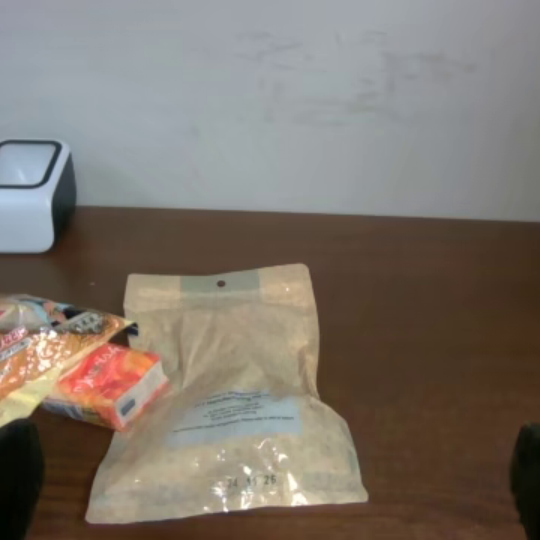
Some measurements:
The horizontal direction the beige pouch at pixel (237, 444) must move in the image to reach the packet at pixel (107, 389) is left.
Carrying the white barcode scanner at pixel (17, 203) to the beige pouch at pixel (237, 444) means a horizontal move to the right in the frame.
Considering only the image's vertical axis, the way the packet at pixel (107, 389) lies from the white barcode scanner at pixel (17, 203) is down.
Vertical direction in the photo, the beige pouch at pixel (237, 444) to the white barcode scanner at pixel (17, 203): up.
In terms of distance from the viewer, the packet at pixel (107, 389) is, compared with the white barcode scanner at pixel (17, 203), closer.
